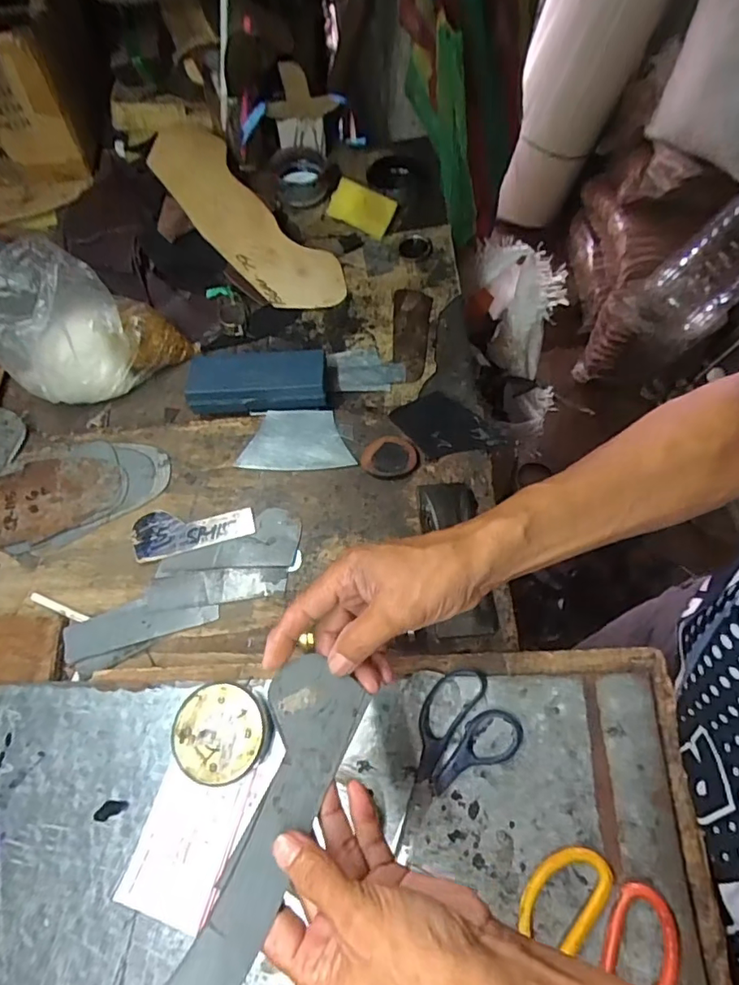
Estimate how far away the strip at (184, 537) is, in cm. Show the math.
Edge pixels: (132, 542), (252, 512)
Actual span ≈ 12.9 cm
Apparent span = √((252 - 132)² + (542 - 512)²) = 124 px
Focal length ≈ 530 px
Distance = focal length · actual span / apparent span = 530 · 12.9 / 124 = 55.1 cm
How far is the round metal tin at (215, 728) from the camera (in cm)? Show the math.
Edge pixels: (221, 682), (221, 787)
Actual span ≈ 8.8 cm
Apparent span = 787 - 682 = 105 px
Distance = focal length · actual span / apparent span = 530 · 8.8 / 105 = 44.4 cm
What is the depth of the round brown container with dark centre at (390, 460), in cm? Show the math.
Edge pixels: (360, 458), (420, 458)
Actual span ≈ 6.3 cm
Apparent span = 420 - 360 = 60 px
Distance = focal length · actual span / apparent span = 530 · 6.3 / 60 = 55.6 cm
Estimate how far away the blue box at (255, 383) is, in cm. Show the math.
Edge pixels: (185, 385), (327, 378)
Actual span ≈ 16.1 cm
Apparent span = √((327 - 185)² + (385 - 378)²) = 142 px
Distance = focal length · actual span / apparent span = 530 · 16.1 / 142 = 60.1 cm
